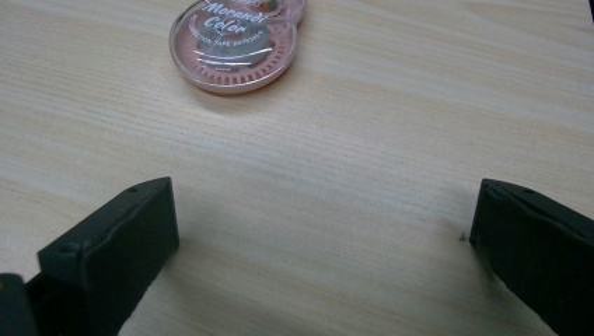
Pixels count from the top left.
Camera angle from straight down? 27°
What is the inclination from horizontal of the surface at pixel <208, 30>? 7°
